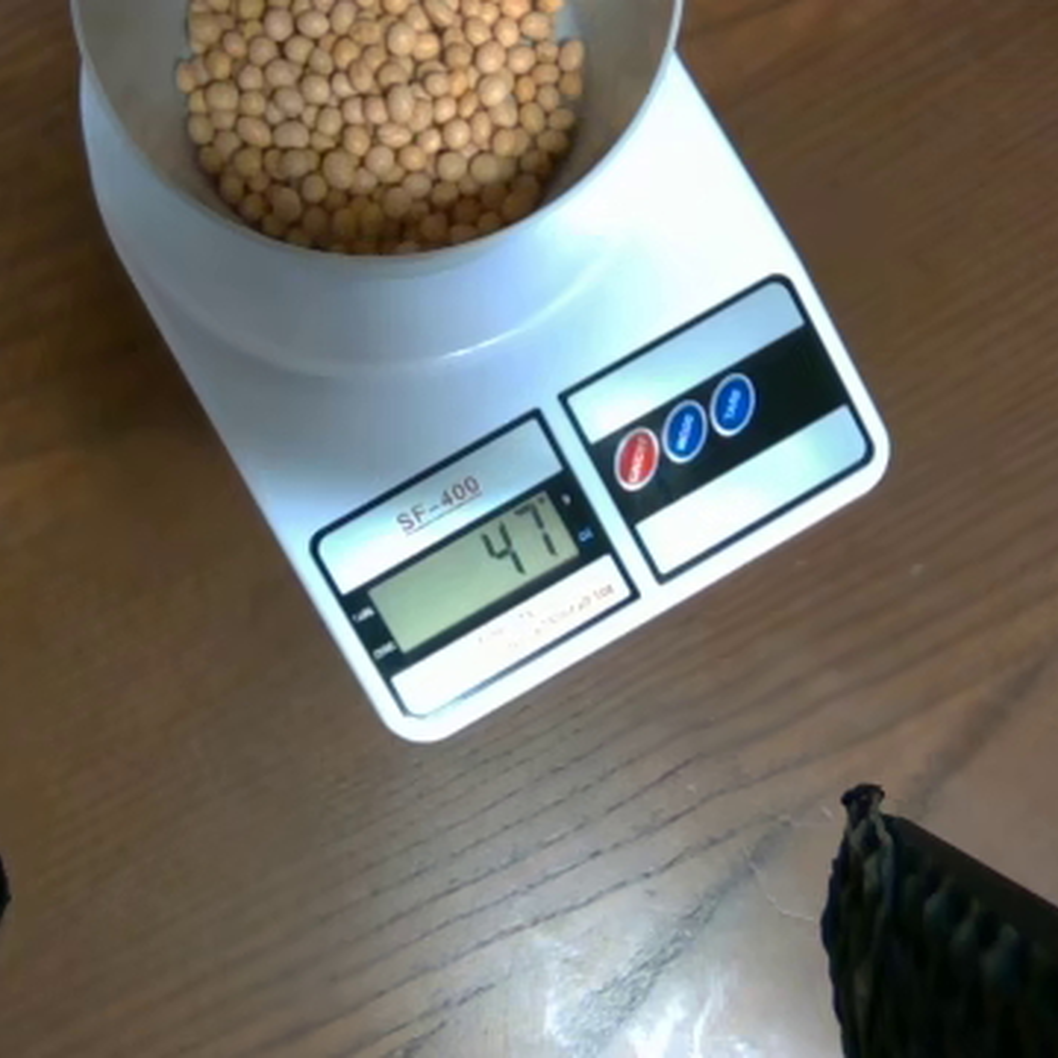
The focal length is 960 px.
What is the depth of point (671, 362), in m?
0.245
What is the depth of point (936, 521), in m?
0.264
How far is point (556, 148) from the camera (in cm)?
22.0
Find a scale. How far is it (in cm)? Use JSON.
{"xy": [515, 486], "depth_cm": 24.3}
